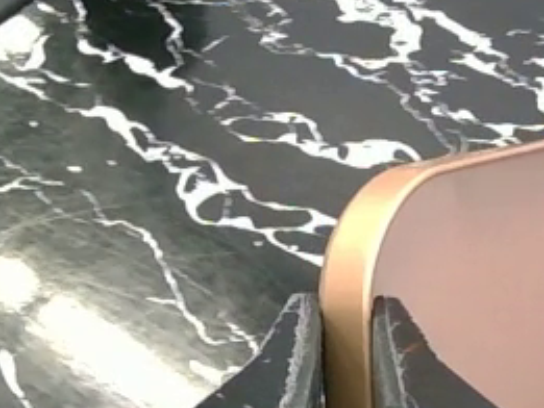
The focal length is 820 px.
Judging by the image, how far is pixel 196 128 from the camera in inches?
14.55

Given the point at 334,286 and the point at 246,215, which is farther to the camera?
the point at 246,215

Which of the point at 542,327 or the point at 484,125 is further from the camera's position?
the point at 484,125

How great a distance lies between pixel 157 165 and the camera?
356 mm

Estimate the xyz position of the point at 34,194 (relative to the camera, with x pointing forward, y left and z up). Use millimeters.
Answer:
(342, 96, 4)

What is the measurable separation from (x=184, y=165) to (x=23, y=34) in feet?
0.341

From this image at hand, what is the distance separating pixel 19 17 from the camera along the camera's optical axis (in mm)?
396

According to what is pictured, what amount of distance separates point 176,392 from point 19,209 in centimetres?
10.1

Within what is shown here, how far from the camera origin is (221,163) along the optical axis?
0.360 m

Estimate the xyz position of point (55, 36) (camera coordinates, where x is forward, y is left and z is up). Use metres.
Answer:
(0.391, 0.100, 0.078)

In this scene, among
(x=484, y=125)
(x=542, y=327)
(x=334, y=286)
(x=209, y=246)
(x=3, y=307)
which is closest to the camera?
(x=334, y=286)

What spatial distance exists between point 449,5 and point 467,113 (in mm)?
76

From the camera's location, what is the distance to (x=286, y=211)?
1.147 feet

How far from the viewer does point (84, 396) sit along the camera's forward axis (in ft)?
0.976

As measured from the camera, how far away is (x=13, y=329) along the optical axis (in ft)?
1.014

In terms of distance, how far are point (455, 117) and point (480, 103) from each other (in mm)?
18

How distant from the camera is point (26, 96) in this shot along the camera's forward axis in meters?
0.370

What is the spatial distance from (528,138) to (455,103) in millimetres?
39

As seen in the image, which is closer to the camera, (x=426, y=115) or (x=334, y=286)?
(x=334, y=286)

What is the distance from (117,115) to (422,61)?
15.2 cm

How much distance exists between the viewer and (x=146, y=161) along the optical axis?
35.7 cm

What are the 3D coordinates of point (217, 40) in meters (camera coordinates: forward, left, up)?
(0.401, 0.025, 0.079)

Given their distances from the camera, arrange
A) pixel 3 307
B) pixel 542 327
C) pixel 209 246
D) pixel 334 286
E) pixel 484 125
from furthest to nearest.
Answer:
pixel 484 125 > pixel 209 246 > pixel 3 307 > pixel 542 327 > pixel 334 286
